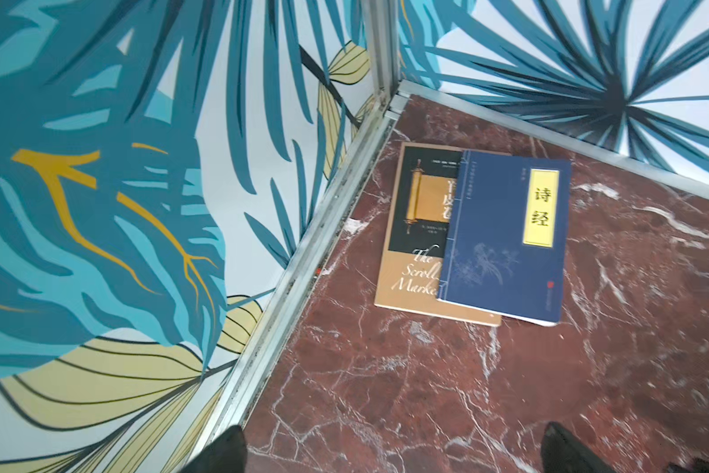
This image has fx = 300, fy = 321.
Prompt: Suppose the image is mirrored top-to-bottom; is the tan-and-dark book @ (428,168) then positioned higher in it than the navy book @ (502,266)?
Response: no

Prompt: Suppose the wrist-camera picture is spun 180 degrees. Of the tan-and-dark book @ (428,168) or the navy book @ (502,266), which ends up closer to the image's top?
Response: the navy book

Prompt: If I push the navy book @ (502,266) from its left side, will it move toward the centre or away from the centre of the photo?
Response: away from the centre

